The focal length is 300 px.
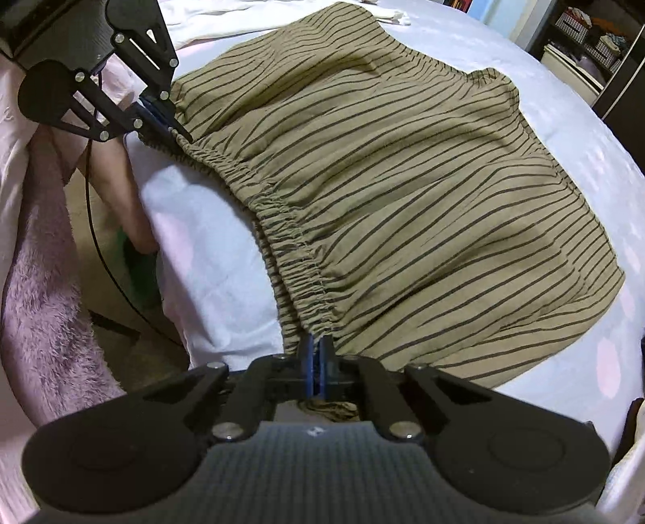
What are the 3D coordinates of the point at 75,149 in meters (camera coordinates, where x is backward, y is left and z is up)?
(-0.230, 0.267, 0.133)

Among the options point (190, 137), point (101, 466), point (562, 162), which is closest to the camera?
point (101, 466)

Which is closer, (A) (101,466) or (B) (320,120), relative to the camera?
(A) (101,466)

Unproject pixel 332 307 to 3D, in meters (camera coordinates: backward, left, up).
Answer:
(-0.176, -0.008, -0.022)

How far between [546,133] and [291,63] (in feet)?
1.550

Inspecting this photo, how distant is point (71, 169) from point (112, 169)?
58mm

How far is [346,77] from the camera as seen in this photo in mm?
269

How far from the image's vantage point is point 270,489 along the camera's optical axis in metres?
0.040

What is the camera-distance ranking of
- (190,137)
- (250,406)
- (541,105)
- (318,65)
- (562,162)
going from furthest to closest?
(541,105) → (562,162) → (318,65) → (190,137) → (250,406)

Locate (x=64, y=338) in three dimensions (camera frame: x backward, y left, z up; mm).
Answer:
(-193, 226, -60)

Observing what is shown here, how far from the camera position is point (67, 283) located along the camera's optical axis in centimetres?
21.8

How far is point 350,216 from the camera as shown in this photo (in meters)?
0.200

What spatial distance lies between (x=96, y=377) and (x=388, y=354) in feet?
0.875

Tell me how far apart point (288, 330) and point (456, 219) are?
143 millimetres

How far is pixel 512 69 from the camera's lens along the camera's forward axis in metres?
0.564

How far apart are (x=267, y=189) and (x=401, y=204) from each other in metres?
0.095

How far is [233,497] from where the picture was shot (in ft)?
0.121

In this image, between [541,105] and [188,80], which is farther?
[541,105]

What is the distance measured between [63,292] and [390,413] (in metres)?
0.297

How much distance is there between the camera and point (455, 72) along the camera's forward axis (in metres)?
0.361

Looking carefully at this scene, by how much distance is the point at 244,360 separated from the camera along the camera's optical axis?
0.168 m

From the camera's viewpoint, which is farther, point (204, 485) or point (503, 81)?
point (503, 81)

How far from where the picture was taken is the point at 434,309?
0.588 ft
